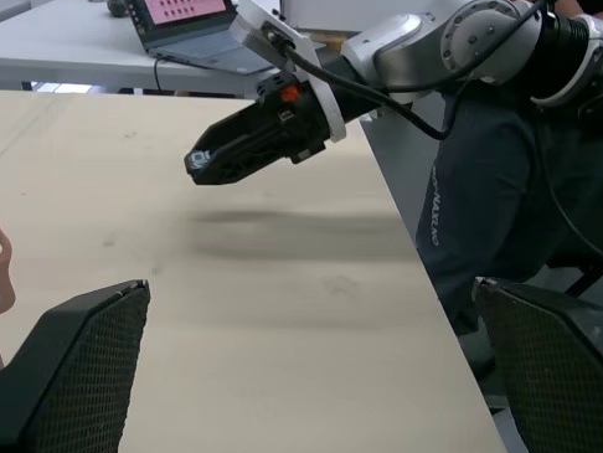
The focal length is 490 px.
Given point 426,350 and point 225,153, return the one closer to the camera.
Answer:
Point 426,350.
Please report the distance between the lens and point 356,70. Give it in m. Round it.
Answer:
0.37 meters.
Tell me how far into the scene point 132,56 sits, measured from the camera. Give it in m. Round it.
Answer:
1.02 meters.
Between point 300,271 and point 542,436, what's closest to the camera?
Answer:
Point 542,436.
